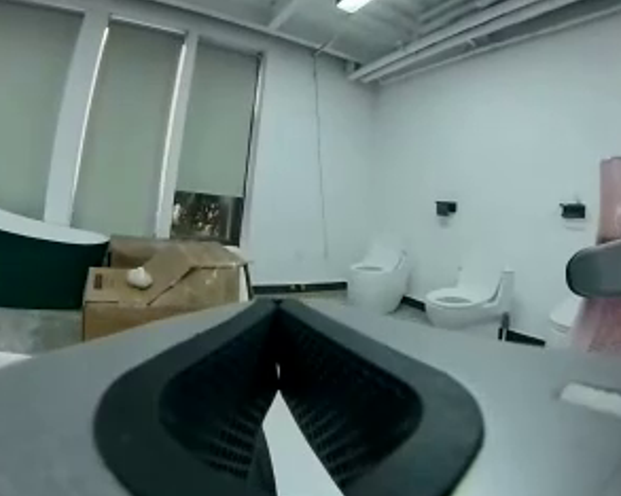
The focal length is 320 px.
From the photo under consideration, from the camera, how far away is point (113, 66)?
2.319 metres

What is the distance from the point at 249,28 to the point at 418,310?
343.9 cm

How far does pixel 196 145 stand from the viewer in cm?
288.4

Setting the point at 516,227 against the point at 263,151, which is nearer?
the point at 516,227

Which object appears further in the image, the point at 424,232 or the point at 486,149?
the point at 424,232

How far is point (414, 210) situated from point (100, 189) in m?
3.112

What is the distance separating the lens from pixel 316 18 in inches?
107.57

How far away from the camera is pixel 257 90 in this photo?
3.073 metres

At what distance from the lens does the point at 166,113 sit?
2675mm

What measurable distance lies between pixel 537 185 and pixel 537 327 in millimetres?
1103

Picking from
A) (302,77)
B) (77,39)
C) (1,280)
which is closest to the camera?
(1,280)

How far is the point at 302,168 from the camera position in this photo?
3.406 metres

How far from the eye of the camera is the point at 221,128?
2.985m

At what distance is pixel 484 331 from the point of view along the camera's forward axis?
7.644 feet

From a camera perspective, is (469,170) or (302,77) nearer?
(469,170)

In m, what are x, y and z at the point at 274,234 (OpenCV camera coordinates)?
(-0.374, -0.136, 3.391)

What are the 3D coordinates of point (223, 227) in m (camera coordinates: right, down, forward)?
(-0.877, -0.182, 3.220)

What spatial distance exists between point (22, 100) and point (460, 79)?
4153mm

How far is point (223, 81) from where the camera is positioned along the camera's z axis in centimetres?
289.1

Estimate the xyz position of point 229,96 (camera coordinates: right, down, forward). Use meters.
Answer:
(-0.826, -1.530, 2.958)

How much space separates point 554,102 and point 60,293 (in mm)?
3947

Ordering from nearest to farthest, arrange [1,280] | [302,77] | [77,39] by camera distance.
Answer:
[1,280], [77,39], [302,77]

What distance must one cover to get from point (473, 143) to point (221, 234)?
2.597 metres
